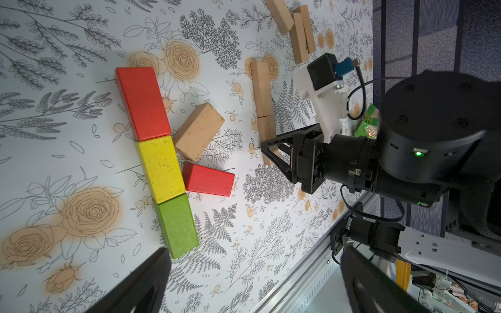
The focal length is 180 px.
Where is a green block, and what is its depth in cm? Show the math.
Location: (177, 225)
Edge pixels: (170, 199), (184, 253)
Apparent size = √((184 − 170)² + (253 − 199)²) = 56 px
True size ≈ 6.0 cm
Distance from the camera = focal length × true size ÷ apparent size = 180 × 6.0 ÷ 56 = 19.3 cm
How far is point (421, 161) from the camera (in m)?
0.13
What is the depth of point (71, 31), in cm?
14.8
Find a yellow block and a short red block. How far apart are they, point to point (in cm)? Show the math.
Yellow block: at (161, 168), depth ≈ 17.2 cm
Short red block: at (209, 179), depth ≈ 20.6 cm
Offset in the image plane ≈ 4.1 cm
Depth offset = 20.6 − 17.2 = 3.4 cm
Distance = √(offset in the image plane² + depth offset²) = √(4.1² + 3.4²) = 5.3 cm
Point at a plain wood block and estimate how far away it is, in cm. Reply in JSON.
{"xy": [199, 131], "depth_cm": 19.4}
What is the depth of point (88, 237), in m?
0.16
